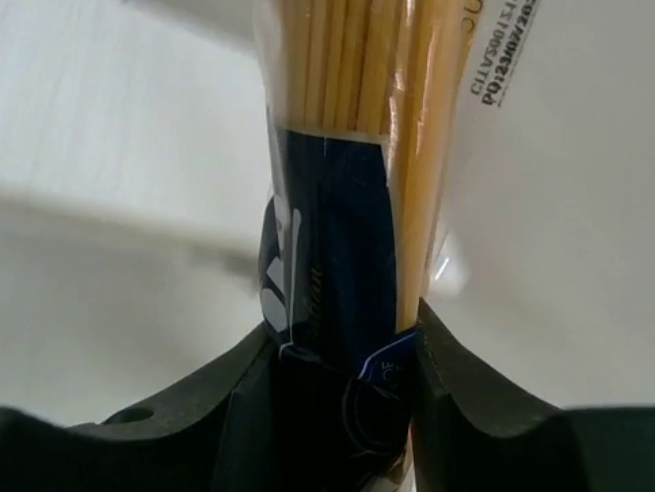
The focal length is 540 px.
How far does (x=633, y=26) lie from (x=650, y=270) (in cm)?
21.9

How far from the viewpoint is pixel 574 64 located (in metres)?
0.455

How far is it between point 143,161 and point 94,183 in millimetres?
33

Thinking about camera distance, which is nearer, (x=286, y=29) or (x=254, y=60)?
(x=286, y=29)

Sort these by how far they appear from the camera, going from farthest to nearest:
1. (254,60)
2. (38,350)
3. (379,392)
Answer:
(38,350), (254,60), (379,392)

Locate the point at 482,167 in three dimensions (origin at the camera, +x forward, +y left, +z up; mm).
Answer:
(535, -158, 80)

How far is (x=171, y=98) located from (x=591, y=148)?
0.362 meters

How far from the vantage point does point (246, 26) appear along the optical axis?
2.048ft

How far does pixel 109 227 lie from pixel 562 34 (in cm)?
40.4

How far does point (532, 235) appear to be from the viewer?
1.736ft

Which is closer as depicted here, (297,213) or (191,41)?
(297,213)

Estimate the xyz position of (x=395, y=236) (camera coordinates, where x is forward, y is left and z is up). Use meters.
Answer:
(0.097, -0.012, 0.002)

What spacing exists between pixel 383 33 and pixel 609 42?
0.442 metres

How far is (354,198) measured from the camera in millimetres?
93

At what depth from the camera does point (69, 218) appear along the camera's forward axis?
0.250 metres

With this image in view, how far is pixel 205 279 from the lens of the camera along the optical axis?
2.085 ft

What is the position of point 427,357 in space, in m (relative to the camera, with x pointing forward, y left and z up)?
(0.100, -0.019, -0.021)

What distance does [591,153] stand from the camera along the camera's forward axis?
0.471 meters

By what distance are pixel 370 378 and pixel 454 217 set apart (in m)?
0.503

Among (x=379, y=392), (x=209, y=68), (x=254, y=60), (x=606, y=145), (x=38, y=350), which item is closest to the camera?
(x=379, y=392)

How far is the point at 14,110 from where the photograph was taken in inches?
10.48

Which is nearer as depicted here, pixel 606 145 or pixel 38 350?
pixel 606 145

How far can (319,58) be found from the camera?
8.6cm
